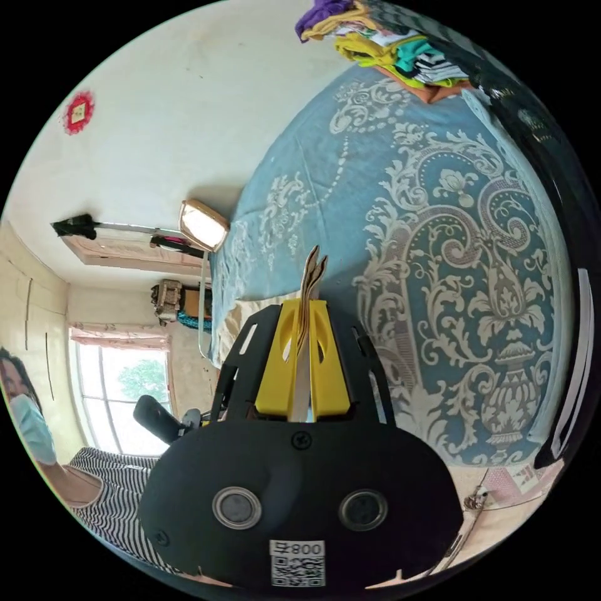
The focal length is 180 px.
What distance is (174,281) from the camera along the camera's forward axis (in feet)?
7.686

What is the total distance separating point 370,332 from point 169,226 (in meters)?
1.705

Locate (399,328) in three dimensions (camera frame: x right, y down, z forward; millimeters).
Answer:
(128, 31, 214)

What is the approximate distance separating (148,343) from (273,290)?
3641 mm

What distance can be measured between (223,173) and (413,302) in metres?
1.118

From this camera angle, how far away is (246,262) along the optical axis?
2.429 ft

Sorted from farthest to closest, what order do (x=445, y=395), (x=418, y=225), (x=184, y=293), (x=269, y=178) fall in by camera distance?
(x=184, y=293), (x=269, y=178), (x=418, y=225), (x=445, y=395)

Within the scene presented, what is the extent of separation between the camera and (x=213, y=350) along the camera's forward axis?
1.187m

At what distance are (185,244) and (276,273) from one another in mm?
1414

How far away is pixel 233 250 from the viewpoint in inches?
37.38

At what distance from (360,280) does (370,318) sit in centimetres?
6.3

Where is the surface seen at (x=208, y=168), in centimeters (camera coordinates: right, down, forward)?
(-53.0, -76.1, 71.6)

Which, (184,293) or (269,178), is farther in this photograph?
(184,293)

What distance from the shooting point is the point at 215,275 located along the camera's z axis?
1.337 m

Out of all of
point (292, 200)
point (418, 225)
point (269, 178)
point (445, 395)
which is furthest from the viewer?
point (269, 178)

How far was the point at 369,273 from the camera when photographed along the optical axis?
10.17 inches

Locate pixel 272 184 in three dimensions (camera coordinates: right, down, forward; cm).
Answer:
(-12.2, -46.5, 58.4)

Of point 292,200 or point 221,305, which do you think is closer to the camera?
point 292,200

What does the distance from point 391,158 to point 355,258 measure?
0.194m

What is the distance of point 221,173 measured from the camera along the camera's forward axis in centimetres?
77.2

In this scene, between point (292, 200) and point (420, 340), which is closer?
point (420, 340)

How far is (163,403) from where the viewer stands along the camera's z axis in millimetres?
2668

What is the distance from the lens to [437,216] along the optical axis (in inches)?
6.71
